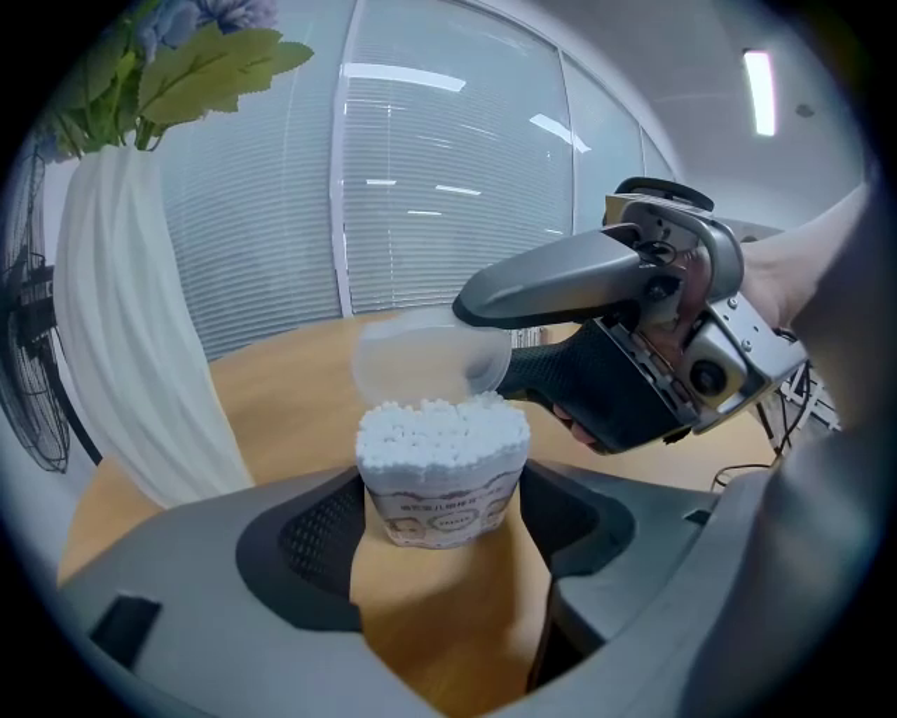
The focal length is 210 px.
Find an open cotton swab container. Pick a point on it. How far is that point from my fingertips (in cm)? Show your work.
Where the fingertips would meet: pixel (463, 457), depth ≈ 11.0 cm
Open cotton swab container: pixel (442, 484), depth ≈ 6.2 cm
Forward = object depth − fingertip depth = 6.2 − 11.0 = -4.8 cm
Right of the fingertips ≈ -1.0 cm
Down from the fingertips ≈ -1.4 cm
Total distance = √(forward² + right² + down²) = √((-4.8)² + (-1.0)² + (-1.4)²) = 5.1 cm
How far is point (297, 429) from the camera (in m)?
0.17
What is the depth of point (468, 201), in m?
0.69
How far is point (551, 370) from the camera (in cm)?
11.6
